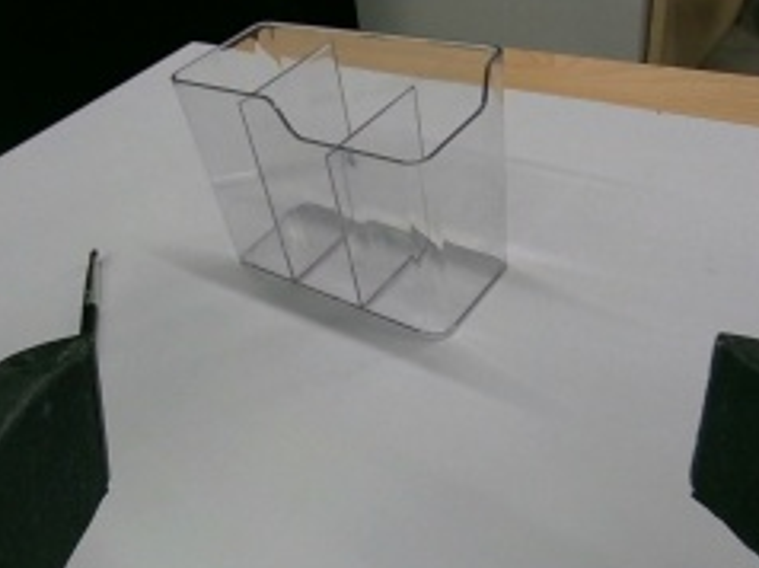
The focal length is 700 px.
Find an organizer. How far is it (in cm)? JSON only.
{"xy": [349, 180], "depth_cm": 25.7}
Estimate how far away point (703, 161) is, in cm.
34.4
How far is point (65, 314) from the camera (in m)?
0.355
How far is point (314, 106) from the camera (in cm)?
30.2
